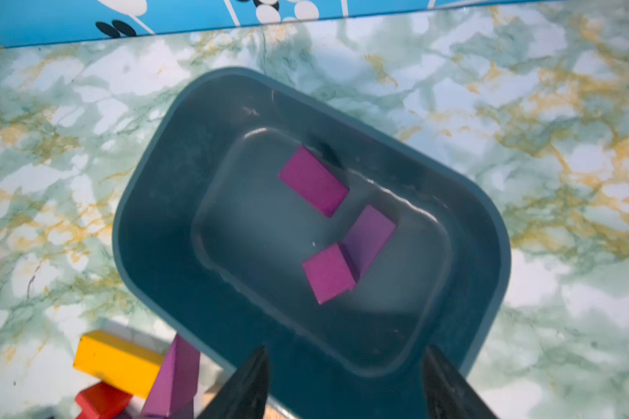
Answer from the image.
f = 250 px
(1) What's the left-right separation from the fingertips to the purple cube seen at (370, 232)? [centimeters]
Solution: right 2.4
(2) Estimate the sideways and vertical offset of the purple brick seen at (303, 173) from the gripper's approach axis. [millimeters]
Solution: left 28 and up 30
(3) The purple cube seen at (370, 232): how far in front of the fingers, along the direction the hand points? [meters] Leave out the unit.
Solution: 0.109
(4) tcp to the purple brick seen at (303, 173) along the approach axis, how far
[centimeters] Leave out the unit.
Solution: 12.4
